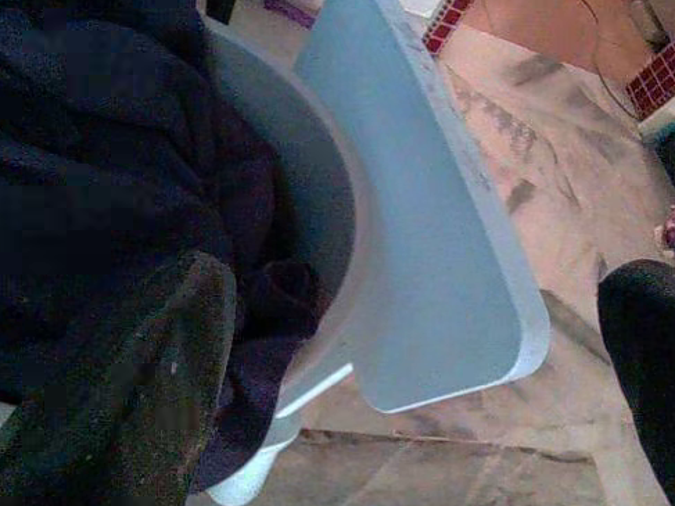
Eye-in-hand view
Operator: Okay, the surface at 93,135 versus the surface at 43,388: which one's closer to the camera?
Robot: Comparing how far the surface at 93,135 and the surface at 43,388 are from the camera, the nearer is the surface at 43,388.
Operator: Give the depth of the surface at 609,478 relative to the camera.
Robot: Judging by eye, the surface at 609,478 is 113.4 cm from the camera.
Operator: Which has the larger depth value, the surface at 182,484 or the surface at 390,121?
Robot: In this photo, of the surface at 182,484 and the surface at 390,121, the more distant one is the surface at 390,121.
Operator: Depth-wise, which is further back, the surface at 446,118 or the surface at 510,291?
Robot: Ranking the surface at 446,118 and the surface at 510,291 by depth, the farther comes out as the surface at 446,118.
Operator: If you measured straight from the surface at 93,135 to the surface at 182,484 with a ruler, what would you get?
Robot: In the real scene, the surface at 93,135 and the surface at 182,484 are separated by 35.0 cm, point to point.
